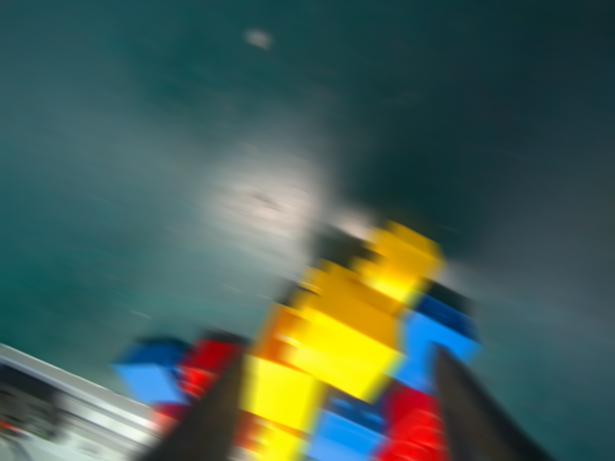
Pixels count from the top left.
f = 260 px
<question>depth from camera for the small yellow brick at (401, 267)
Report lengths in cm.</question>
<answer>10.2</answer>
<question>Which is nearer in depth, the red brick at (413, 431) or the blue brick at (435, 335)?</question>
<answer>blue brick</answer>
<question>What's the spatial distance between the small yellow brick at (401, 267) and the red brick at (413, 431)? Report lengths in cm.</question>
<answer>8.7</answer>
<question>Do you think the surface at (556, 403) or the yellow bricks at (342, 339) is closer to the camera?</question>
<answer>yellow bricks at (342, 339)</answer>
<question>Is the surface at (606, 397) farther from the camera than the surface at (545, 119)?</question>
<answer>Yes</answer>
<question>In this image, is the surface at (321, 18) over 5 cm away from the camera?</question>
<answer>Yes</answer>
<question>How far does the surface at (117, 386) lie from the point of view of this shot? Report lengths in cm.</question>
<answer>22.7</answer>
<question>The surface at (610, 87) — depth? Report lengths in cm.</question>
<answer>7.2</answer>
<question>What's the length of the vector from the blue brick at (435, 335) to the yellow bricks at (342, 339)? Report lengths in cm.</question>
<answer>4.2</answer>
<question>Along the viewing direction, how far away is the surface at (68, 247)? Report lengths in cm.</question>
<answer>17.3</answer>
